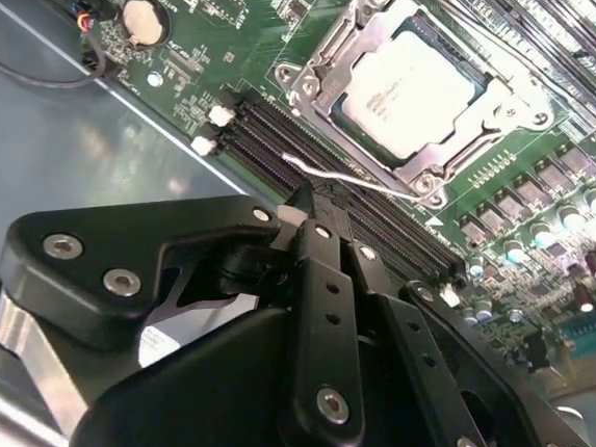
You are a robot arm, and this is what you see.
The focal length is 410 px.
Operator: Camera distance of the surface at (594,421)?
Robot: 19.3 cm.
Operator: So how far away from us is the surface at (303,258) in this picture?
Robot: 10.1 cm.
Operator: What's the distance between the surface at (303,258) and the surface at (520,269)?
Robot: 15.7 cm.
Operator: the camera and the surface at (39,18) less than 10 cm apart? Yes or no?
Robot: No.
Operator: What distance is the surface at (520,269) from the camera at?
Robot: 21.1 cm.
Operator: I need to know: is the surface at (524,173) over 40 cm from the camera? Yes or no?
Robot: No.
